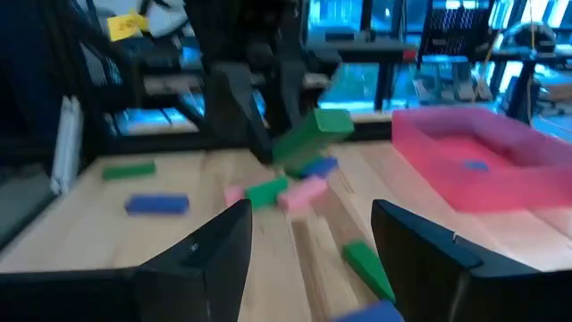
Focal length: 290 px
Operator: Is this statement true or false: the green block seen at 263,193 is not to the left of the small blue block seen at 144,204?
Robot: True.
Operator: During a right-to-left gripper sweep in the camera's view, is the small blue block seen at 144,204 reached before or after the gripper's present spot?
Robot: After.
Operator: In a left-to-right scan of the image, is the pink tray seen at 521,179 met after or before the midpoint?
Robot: After.
